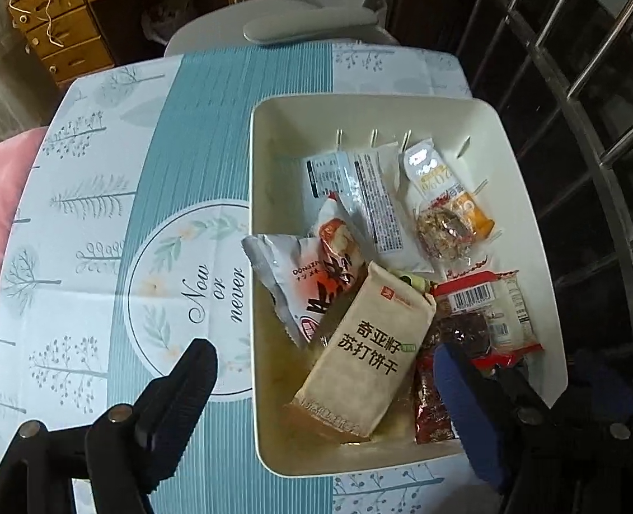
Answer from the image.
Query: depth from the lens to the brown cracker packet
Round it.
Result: 23 cm.
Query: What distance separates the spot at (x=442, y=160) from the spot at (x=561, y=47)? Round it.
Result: 32 cm.
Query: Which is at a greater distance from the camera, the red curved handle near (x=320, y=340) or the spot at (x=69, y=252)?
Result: Red curved handle not visible.
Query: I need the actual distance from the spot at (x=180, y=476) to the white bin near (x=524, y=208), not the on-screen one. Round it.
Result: 42 cm.
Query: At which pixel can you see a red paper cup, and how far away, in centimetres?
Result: No red paper cup visible.
